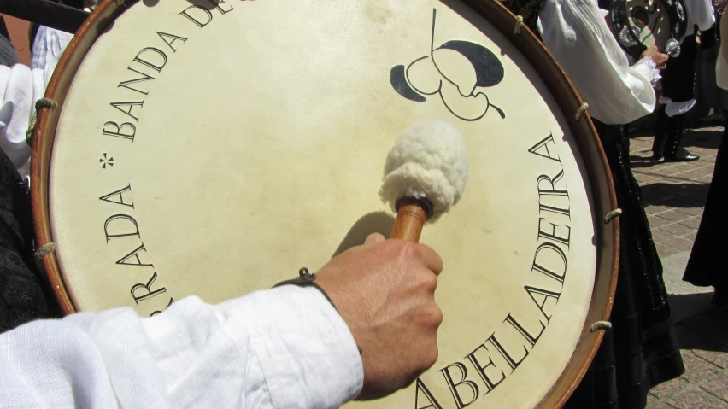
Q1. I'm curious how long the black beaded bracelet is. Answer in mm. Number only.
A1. 65

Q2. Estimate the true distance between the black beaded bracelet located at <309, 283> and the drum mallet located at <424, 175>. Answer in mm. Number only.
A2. 141

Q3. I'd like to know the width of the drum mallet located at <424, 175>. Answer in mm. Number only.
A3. 67

